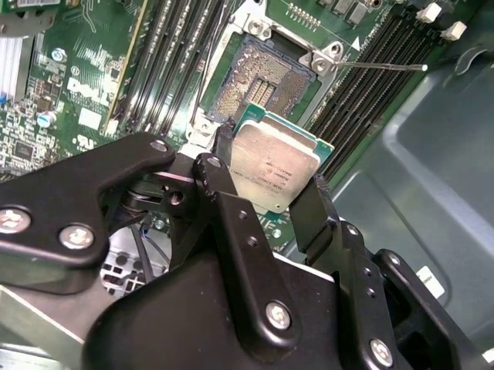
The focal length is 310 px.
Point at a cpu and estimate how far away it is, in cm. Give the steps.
Location: (279, 159)
Endpoints: (231, 140), (307, 183)
Span in pixels = √((307 − 231)² + (183 − 140)²) = 87 px
Real span ≈ 4.3 cm
Distance = focal length × real span ÷ span in pixels = 310 × 4.3 ÷ 87 = 15.3 cm
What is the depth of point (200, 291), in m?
0.067
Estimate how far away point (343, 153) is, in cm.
22.5
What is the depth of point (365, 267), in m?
0.097
